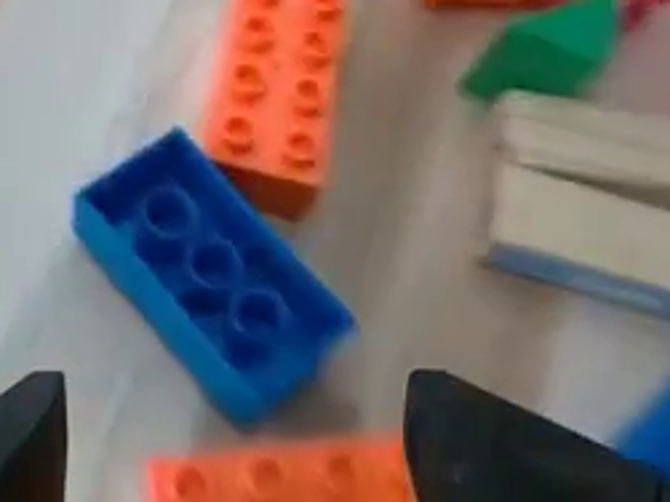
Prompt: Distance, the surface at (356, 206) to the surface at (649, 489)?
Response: About 165 millimeters.

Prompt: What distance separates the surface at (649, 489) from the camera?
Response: About 79 millimeters.

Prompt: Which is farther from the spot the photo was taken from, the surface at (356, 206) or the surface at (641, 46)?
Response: The surface at (641, 46).

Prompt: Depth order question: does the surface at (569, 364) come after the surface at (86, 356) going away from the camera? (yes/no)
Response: Yes.

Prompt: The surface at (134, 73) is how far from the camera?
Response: About 235 millimeters.

